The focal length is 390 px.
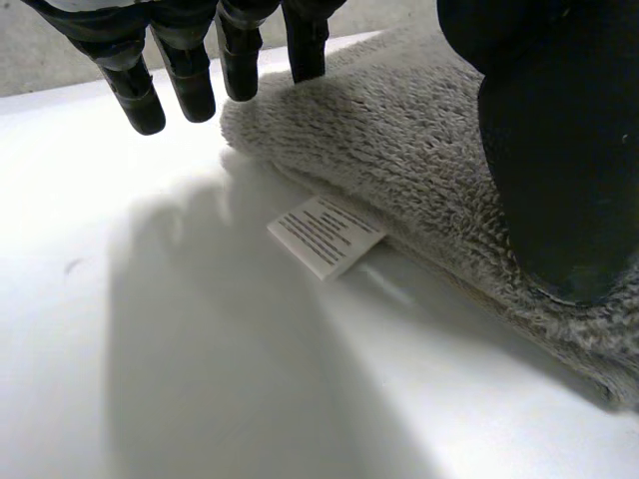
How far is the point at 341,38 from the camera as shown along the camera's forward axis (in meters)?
0.672

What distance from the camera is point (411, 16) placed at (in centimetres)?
72.1

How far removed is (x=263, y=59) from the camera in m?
0.596

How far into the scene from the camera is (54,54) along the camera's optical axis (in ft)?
1.721

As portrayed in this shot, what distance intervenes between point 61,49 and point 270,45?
29.7cm

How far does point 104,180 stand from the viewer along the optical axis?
1.150 ft

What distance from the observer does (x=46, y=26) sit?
508mm

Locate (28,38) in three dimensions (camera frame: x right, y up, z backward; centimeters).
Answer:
(-38.0, 26.6, -50.6)

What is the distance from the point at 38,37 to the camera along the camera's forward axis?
0.510 meters

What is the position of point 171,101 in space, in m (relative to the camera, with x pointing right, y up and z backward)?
(-0.181, 0.172, -0.474)

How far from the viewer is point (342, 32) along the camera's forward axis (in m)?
0.679

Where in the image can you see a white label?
(325,234)
